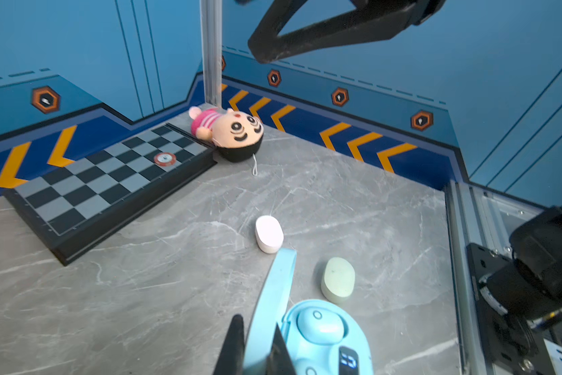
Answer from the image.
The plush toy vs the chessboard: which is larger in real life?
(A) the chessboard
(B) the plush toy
A
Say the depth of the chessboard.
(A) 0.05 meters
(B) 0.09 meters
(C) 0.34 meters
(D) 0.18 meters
C
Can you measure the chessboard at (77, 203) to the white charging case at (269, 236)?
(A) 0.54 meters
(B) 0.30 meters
B
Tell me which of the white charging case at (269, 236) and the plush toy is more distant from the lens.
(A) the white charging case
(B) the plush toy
B
